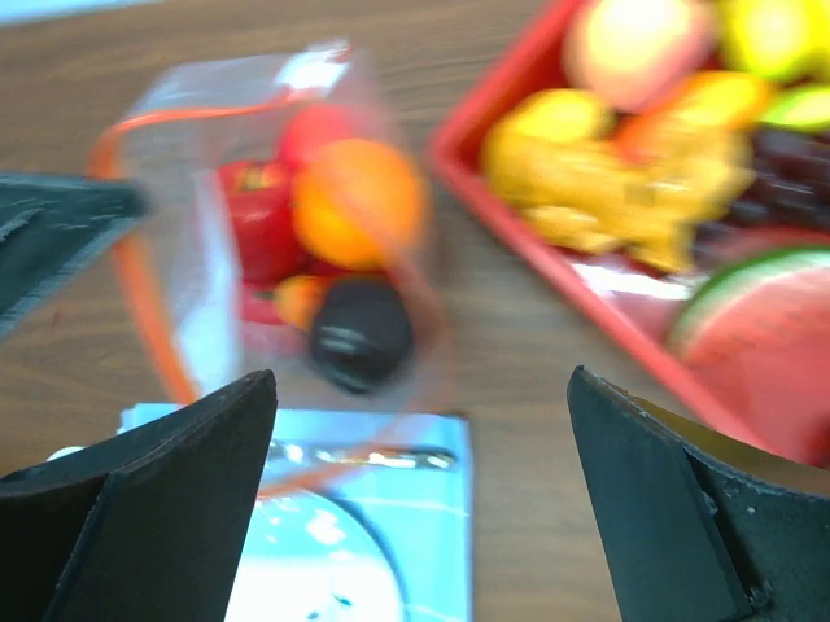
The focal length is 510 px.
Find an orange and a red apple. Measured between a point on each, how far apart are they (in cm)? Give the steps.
Orange: at (361, 193), depth ≈ 26.6 cm
Red apple: at (257, 188), depth ≈ 31.6 cm
Offset across the image ≈ 7.3 cm
Depth offset = 31.6 − 26.6 = 5.0 cm
Straight-line distance = √(offset across the image² + depth offset²) = √(7.3² + 5.0²) = 8.8 cm
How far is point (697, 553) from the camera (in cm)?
7.9
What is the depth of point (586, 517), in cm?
37.5
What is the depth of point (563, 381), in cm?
38.1
